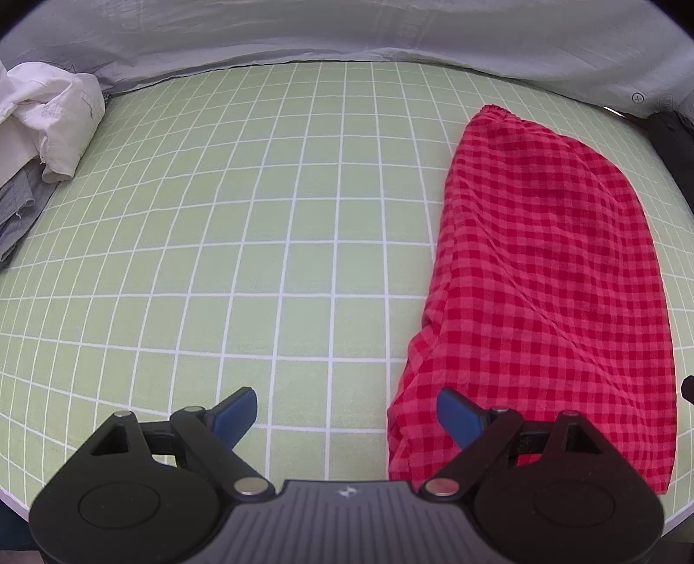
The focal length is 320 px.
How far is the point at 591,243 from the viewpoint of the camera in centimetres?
21.0

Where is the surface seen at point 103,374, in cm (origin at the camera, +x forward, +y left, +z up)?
(20.2, 19.4, -4.8)

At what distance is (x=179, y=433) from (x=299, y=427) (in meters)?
0.12

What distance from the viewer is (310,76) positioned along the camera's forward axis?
1.171 ft

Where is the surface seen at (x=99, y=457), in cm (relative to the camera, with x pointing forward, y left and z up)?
(5.7, 6.1, -3.5)

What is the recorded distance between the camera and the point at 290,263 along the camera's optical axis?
0.778 feet

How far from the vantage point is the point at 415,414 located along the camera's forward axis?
163 millimetres

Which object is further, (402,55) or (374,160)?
(402,55)

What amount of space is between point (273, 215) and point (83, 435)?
9.66 inches

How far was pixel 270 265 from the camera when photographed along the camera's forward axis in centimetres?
23.6

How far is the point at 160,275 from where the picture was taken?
0.23m

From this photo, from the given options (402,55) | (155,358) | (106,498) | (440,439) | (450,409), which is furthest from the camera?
(402,55)

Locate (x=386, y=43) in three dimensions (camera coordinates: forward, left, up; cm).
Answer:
(36.2, -6.2, 41.5)

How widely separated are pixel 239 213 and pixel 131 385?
0.544 feet

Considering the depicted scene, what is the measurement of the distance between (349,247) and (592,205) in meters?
0.21

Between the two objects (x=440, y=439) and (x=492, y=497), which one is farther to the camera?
(x=440, y=439)

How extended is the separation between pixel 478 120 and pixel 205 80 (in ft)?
1.34

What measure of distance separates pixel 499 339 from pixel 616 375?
0.403 ft

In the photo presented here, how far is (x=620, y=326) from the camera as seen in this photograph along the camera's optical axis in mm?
197

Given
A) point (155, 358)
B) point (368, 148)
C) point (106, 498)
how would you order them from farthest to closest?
point (368, 148), point (155, 358), point (106, 498)

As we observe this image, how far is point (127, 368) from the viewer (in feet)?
0.67

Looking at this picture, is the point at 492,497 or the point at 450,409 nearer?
the point at 492,497

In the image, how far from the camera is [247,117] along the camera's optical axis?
317 mm
